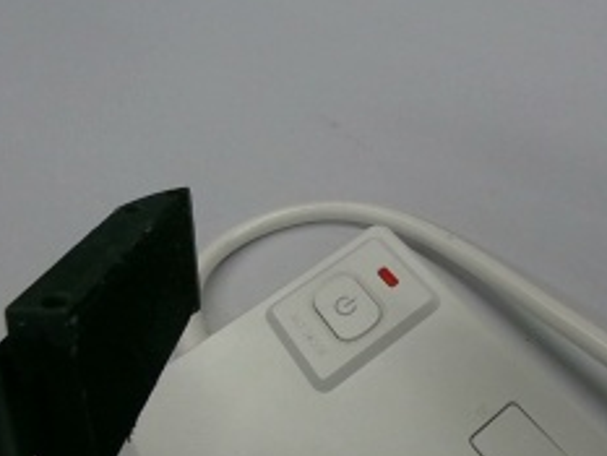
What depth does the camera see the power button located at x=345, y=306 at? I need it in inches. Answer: ~5.8 inches
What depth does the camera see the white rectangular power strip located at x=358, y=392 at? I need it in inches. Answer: ~5.2 inches
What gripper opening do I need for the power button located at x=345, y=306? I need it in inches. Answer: ~0.7 inches
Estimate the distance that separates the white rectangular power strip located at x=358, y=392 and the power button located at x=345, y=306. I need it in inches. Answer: ~0.9 inches
